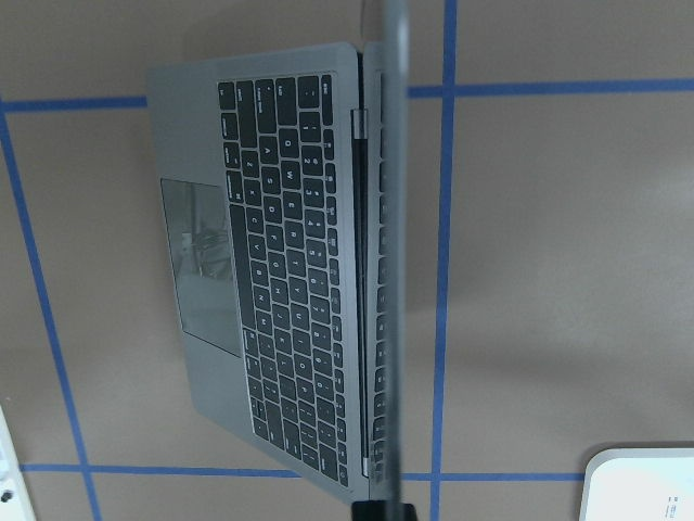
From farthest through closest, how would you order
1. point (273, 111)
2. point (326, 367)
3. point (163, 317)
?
point (163, 317)
point (326, 367)
point (273, 111)

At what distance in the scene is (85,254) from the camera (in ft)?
1.580

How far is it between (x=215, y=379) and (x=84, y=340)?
0.171m

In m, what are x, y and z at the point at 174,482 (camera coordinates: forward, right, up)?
(0.569, -0.196, -0.249)

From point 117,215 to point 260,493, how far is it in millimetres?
339

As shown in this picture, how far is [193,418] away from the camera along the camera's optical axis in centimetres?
53.8

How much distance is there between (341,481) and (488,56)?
34.4 cm

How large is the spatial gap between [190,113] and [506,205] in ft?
0.882

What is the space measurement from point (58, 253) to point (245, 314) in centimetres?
22.7

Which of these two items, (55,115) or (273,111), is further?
(55,115)

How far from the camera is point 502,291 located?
0.464 metres

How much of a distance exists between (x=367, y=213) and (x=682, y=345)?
36.8 centimetres

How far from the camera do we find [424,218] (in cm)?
44.5

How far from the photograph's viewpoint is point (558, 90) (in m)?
0.405

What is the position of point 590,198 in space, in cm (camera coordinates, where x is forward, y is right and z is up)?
(43.1, 20.8, 5.5)

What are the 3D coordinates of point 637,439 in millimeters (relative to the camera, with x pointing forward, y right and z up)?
(509, 295, -179)

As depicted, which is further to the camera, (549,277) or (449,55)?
(549,277)

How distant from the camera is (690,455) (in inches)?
19.71

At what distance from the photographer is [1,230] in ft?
1.573

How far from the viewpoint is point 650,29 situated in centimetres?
38.5

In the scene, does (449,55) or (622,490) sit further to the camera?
(622,490)

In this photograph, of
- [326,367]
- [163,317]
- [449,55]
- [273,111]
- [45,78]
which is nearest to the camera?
[273,111]

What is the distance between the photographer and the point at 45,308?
50.4 centimetres
